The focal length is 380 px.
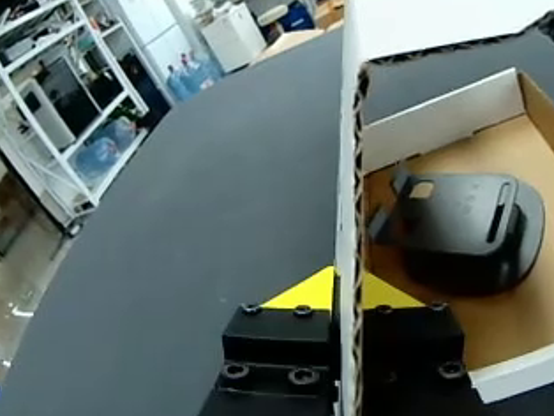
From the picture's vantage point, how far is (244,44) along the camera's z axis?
376.2 cm

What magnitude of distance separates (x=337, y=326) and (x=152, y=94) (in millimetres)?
4235

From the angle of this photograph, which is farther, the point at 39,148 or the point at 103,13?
the point at 103,13

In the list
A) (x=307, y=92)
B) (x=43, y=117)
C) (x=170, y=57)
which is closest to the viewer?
(x=307, y=92)

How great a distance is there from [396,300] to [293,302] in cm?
2.7

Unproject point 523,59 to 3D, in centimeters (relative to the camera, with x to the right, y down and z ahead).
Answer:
(22.6, -13.2, 26.9)

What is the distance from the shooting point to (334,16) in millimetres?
3317

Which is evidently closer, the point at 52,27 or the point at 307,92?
the point at 307,92

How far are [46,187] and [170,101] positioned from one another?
1.697 meters

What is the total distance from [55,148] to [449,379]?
325.5 centimetres

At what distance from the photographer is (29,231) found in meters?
3.907

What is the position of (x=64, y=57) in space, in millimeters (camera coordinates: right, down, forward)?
(-2045, -1253, 2860)

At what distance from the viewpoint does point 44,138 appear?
2.602m

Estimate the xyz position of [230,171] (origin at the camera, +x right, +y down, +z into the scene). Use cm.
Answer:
(-5.2, -3.9, 41.1)

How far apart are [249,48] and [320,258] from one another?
4.007 metres

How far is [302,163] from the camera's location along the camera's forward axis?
343mm

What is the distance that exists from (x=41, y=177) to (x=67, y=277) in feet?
10.528

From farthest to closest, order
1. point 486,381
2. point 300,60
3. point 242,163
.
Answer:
point 300,60
point 242,163
point 486,381

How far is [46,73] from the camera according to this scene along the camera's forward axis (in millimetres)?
2698

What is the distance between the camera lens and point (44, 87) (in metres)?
2.678

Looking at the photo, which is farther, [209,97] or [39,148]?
[39,148]

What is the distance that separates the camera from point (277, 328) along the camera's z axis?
84 mm

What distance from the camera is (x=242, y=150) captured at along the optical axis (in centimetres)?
43.3
